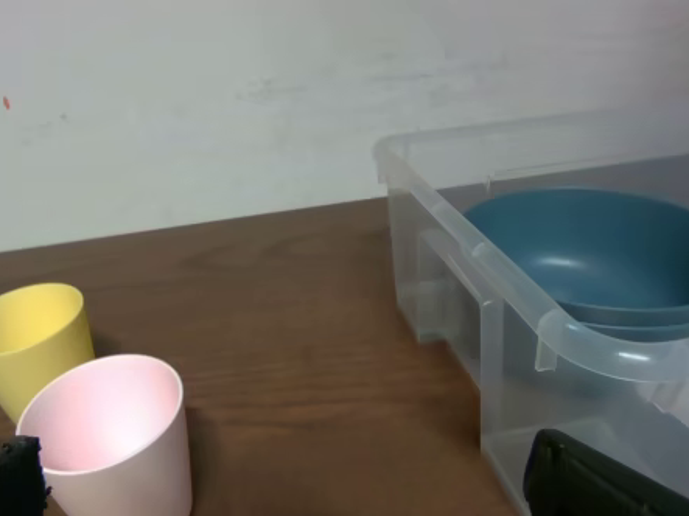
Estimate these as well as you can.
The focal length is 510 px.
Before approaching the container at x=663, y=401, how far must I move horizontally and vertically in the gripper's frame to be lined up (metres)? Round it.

Right: 0.15 metres, then down: 0.05 metres

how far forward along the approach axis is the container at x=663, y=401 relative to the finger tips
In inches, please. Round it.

3 inches

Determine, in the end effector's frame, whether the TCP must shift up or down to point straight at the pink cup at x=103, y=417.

Down

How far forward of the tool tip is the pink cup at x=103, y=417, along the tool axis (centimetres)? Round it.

14 centimetres

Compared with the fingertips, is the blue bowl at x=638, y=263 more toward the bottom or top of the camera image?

Top

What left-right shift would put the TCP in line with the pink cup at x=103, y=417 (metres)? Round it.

Left: 0.09 metres

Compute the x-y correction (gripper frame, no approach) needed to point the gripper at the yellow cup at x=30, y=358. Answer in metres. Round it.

Left: 0.14 metres, then down: 0.10 metres

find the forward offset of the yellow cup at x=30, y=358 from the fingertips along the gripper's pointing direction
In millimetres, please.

171 millimetres

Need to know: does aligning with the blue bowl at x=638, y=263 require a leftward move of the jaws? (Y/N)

N

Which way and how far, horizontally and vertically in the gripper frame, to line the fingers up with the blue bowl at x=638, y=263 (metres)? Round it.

Right: 0.26 metres, then down: 0.07 metres

